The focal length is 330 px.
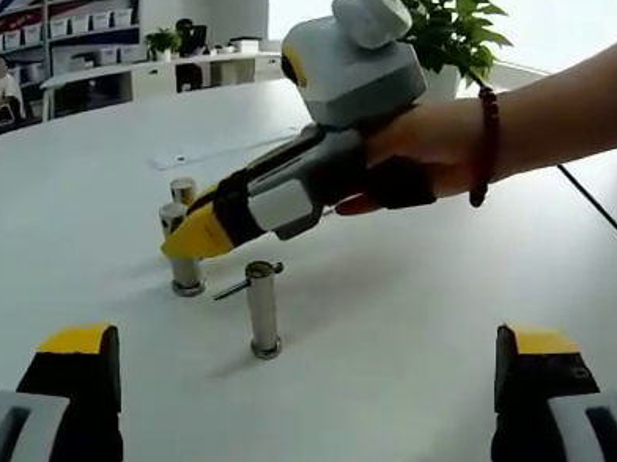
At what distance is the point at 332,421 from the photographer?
153mm

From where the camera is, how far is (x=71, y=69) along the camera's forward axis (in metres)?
3.489

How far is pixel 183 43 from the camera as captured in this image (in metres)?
3.030

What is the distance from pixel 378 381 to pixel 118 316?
173 millimetres

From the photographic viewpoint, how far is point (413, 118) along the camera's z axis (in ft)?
0.558

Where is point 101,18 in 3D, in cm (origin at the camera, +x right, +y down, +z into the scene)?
(-305.7, -299.8, 342.0)

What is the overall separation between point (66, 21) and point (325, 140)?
17.422ft

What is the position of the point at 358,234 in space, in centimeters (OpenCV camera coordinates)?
(4.5, 0.4, 30.2)

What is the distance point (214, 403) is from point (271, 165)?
15.2 cm

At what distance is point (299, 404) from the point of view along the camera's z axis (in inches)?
6.36

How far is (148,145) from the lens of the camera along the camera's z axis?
0.498 metres

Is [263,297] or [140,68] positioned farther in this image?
[140,68]

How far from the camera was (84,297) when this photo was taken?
209mm

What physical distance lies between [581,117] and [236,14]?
5388mm

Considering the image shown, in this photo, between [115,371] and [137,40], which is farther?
[137,40]

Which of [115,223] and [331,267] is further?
[115,223]

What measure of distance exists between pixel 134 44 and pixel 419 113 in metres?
5.351

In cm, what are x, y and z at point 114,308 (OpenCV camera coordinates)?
(-13.7, 6.0, 20.5)

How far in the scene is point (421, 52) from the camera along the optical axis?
2.235 feet

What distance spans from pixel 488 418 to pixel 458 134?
162 mm

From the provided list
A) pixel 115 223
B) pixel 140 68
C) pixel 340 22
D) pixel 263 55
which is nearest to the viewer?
pixel 340 22

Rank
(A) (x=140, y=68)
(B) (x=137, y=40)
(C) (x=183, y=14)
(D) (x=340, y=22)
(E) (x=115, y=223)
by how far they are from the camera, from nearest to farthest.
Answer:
(D) (x=340, y=22) → (E) (x=115, y=223) → (A) (x=140, y=68) → (B) (x=137, y=40) → (C) (x=183, y=14)

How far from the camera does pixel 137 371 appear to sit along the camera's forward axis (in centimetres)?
16.7
